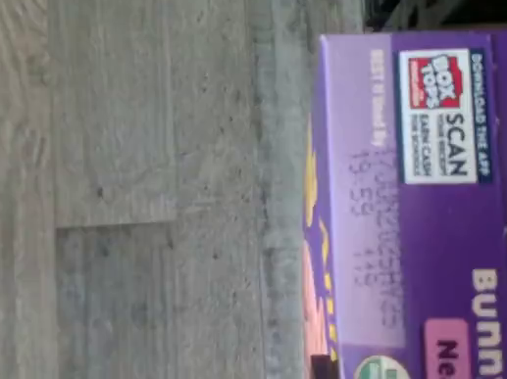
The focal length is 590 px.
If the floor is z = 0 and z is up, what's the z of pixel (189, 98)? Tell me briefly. It's 0.000 metres up.
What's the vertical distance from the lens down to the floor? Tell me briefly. The camera is at 0.421 metres.
